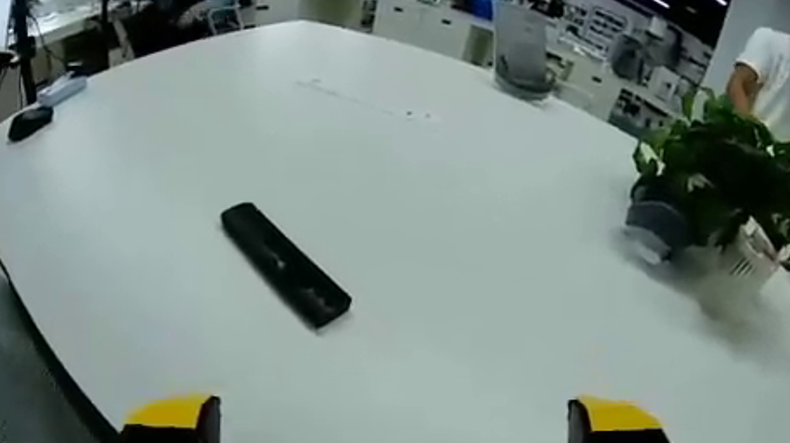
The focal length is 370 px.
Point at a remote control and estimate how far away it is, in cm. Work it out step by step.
Location: (286, 263)
Edge pixels: (266, 280), (299, 247)
Size in pixels = √((299 - 266)² + (280 - 247)²) = 47 px
Actual size ≈ 4.0 cm
Depth = focal length · actual size / size in pixels = 370 · 4.0 / 47 = 31.5 cm
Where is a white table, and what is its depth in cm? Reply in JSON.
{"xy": [501, 343], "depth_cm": 29.3}
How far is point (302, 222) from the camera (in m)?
0.356
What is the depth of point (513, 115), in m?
0.738
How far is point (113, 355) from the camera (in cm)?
20.6
